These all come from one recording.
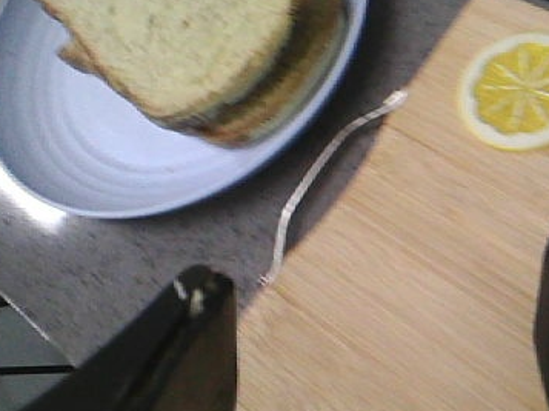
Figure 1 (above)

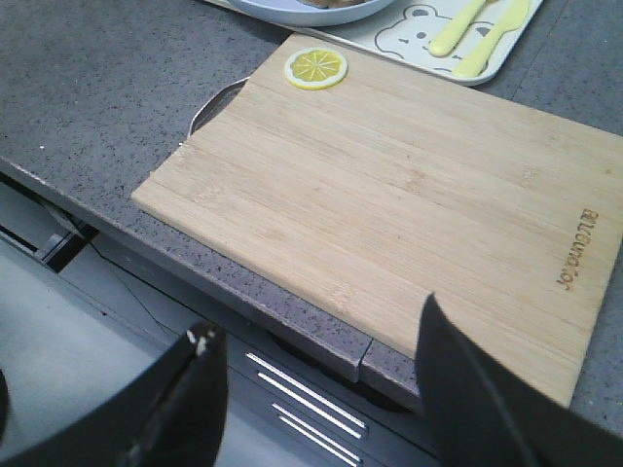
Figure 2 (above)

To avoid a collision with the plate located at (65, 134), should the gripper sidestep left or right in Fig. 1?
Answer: right
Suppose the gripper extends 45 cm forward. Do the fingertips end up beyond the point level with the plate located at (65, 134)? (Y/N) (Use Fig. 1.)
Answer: Y
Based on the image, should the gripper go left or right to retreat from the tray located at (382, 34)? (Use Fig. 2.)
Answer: left
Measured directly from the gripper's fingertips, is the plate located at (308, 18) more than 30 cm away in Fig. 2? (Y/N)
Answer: Y
